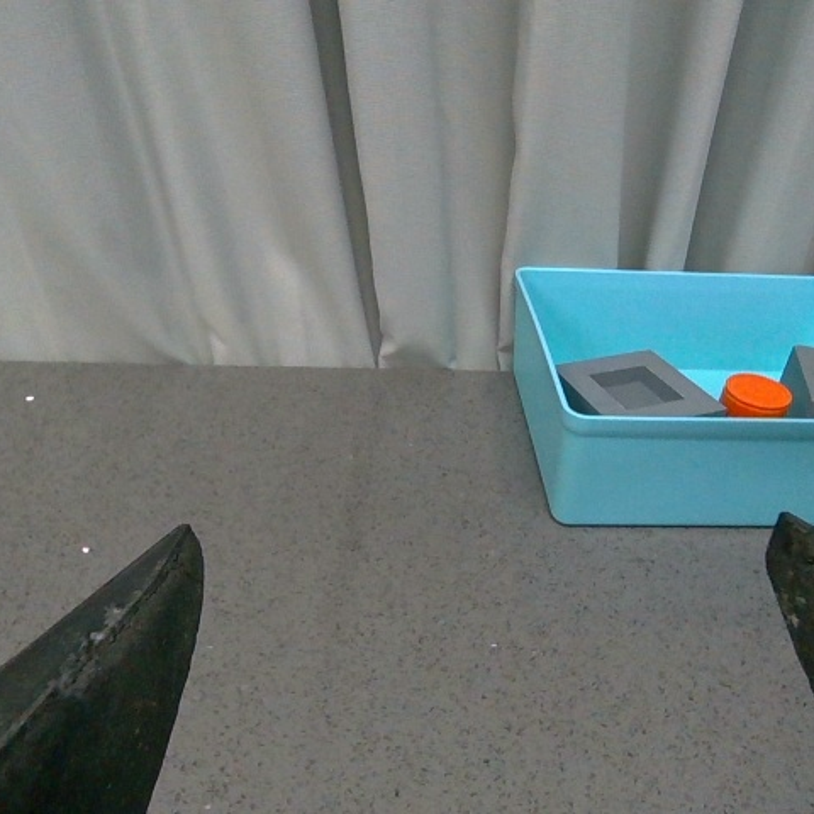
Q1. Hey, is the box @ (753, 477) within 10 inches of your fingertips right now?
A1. No.

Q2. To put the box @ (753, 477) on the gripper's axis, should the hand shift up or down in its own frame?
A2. Down.

